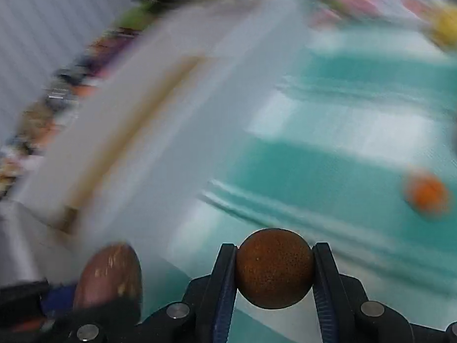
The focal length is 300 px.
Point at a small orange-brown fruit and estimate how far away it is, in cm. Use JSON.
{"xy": [274, 263], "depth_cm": 10.4}
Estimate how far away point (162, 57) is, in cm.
56.3
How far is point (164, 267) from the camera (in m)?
0.300
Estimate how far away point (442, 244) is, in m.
0.208
